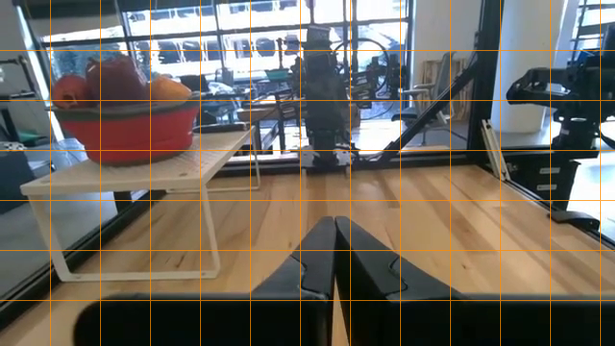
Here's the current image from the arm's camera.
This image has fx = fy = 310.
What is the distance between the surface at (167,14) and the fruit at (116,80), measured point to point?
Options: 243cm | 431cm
431cm
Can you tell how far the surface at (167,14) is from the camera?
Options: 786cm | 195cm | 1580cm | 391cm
391cm
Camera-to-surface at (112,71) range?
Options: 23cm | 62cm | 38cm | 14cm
38cm
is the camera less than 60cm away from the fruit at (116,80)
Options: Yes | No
Yes
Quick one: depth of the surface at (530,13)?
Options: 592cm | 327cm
327cm
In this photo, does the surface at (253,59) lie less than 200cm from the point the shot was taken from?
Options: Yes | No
No
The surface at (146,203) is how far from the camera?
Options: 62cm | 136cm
62cm
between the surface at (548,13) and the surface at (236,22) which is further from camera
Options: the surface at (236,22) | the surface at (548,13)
the surface at (236,22)
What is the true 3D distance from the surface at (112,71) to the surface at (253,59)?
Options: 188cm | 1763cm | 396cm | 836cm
396cm
